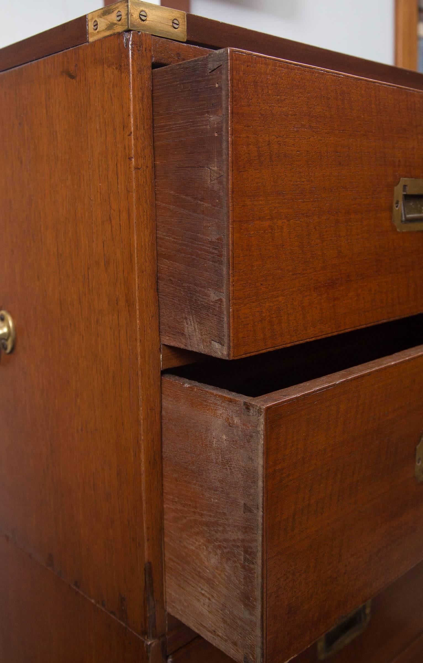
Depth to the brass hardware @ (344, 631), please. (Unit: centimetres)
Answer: 87.3cm
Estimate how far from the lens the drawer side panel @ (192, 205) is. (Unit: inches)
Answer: 25.4in
